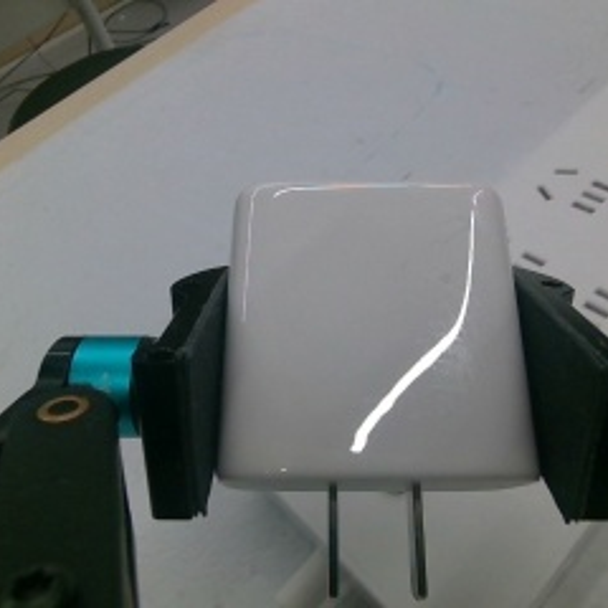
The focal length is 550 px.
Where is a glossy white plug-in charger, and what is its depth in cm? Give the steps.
Pixel: (378, 399)
Edge pixels: (377, 186), (377, 487)
Span in the image = 487 − 186 = 301 px
Actual span ≈ 4.3 cm
Depth = focal length × actual span ÷ span in the image = 550 × 4.3 ÷ 301 = 7.9 cm
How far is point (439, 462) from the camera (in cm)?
7.0
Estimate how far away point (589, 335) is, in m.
0.067
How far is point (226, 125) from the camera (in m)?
0.319
